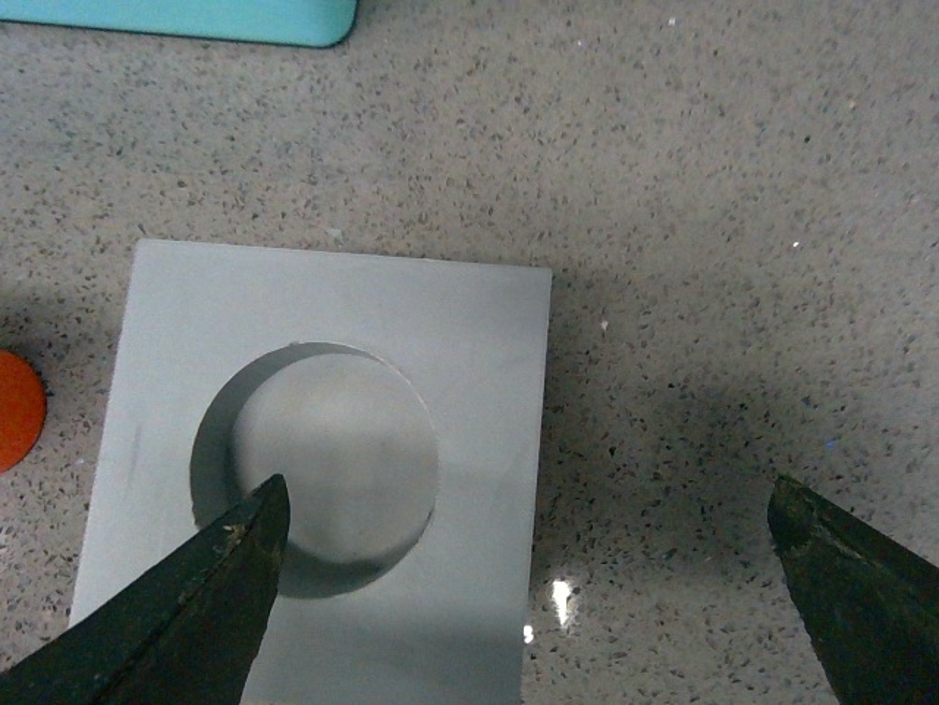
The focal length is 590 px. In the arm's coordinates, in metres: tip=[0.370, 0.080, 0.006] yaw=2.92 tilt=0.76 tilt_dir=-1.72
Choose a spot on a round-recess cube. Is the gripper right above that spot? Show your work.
Round-recess cube: at (470, 369)
Spot straight below the gripper: (515, 491)
Error right in the picture: about -0.009 m
Error up in the picture: about 0.024 m
Picture right, in the arm's axes = (cos(yaw), sin(yaw)) = (cos(2.92), sin(2.92)) = (-0.976, 0.220)
Picture up, in the arm's axes = (-sin(yaw), cos(yaw)) = (-0.220, -0.976)
Move = error right * picture right + error up * picture up = -0.009 * (-0.976, 0.220) + 0.024 * (-0.220, -0.976) = (0.004, -0.025) m
Goal = tip + move = (0.370, 0.080) + (0.004, -0.025) = (0.374, 0.055) m
Distance to move = sqrt(0.004^2 + (-0.025)^2) = 0.025 m
Lined up (within 0.02 m)? 0.025 >= 0.02, so no
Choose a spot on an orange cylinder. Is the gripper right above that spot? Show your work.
Orange cylinder: at (16, 413)
Spot straight below the gripper: (515, 491)
Error right in the picture: about -0.162 m
Error up in the picture: about 0.022 m
Picture right, in the arm's axes = (cos(yaw), sin(yaw)) = (cos(2.92), sin(2.92)) = (-0.976, 0.220)
Picture up, in the arm's axes = (-sin(yaw), cos(yaw)) = (-0.220, -0.976)
Move = error right * picture right + error up * picture up = -0.162 * (-0.976, 0.220) + 0.022 * (-0.220, -0.976) = (0.153, -0.057) m
Goal = tip + move = (0.370, 0.080) + (0.153, -0.057) = (0.523, 0.023) m
Distance to move = sqrt(0.153^2 + (-0.057)^2) = 0.163 m
Lined up (within 0.02 m)? 0.163 >= 0.02, so no
